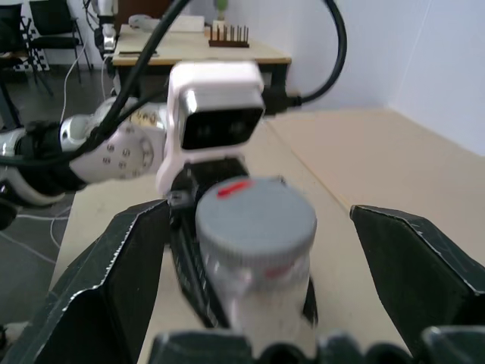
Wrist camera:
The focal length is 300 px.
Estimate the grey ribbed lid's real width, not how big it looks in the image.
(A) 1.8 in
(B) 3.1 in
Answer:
A
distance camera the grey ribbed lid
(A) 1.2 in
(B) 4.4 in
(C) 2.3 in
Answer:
B
